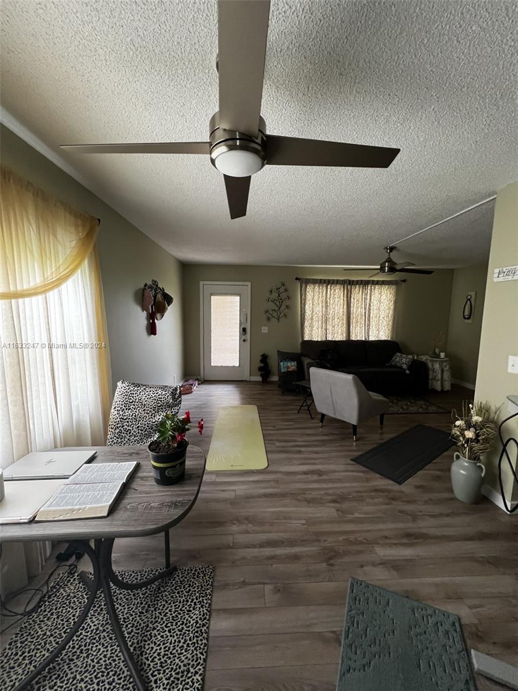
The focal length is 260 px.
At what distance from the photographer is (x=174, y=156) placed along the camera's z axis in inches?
62.1

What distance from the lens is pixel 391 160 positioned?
1000 millimetres

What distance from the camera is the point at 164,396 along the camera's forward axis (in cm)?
211

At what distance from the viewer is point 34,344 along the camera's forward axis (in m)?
1.49

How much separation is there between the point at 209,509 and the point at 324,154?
2.32 m

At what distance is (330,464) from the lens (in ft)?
8.67

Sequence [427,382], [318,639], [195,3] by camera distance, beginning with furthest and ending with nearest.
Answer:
[427,382], [318,639], [195,3]

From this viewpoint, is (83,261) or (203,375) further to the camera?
(203,375)

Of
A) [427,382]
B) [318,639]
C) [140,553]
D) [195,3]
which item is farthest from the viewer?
[427,382]

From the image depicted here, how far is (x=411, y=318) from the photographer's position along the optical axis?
18.7 ft

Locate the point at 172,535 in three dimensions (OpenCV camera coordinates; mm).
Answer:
(-593, 1298, 1788)

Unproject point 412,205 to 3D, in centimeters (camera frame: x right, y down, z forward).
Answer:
(137, -125, 233)

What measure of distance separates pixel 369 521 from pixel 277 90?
2627 mm

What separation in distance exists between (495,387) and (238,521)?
226cm

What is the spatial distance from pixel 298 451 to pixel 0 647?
2348mm

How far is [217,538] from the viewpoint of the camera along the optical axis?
1.75 meters

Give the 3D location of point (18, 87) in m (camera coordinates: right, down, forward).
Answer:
(-1.03, -1.11, 1.12)

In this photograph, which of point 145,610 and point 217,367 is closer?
point 145,610

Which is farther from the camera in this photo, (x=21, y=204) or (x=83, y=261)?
(x=83, y=261)

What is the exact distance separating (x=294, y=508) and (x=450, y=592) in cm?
98

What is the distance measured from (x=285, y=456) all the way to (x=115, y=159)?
9.39 ft

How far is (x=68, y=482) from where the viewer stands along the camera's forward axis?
3.62ft

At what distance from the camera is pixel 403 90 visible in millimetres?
1113
